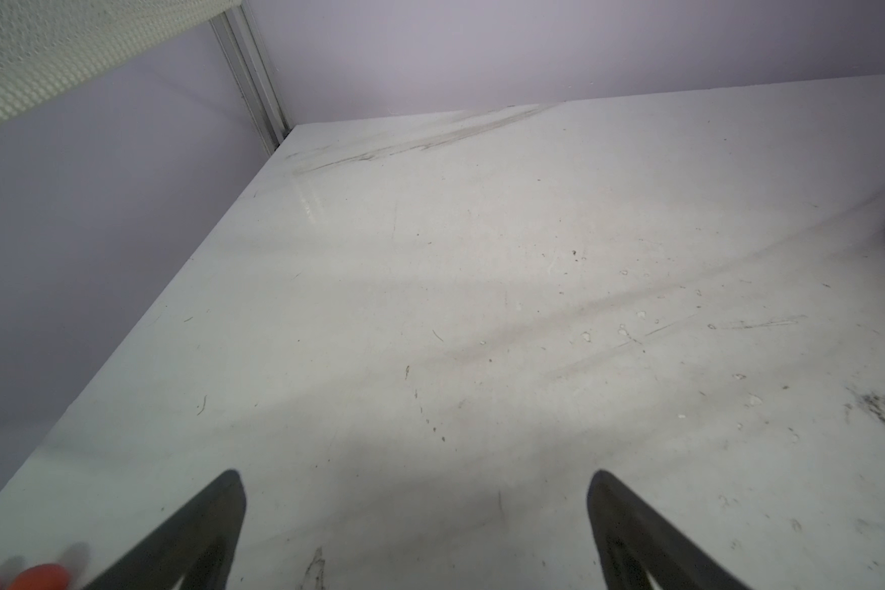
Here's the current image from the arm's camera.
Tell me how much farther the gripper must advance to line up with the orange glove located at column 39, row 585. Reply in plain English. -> Looking down the gripper's axis, the fingertips are behind the orange glove located at column 39, row 585 by 13 mm.
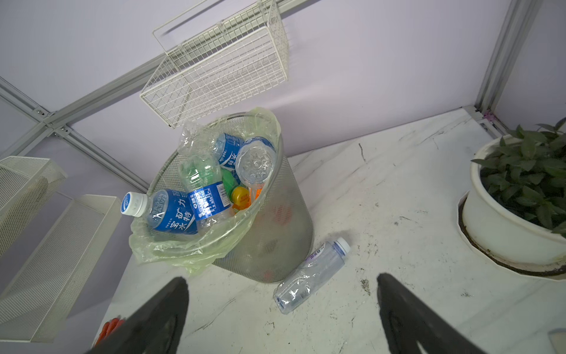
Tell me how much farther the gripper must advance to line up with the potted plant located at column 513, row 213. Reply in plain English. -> Looking down the gripper's axis, the fingertips are behind the potted plant located at column 513, row 213 by 152 mm.
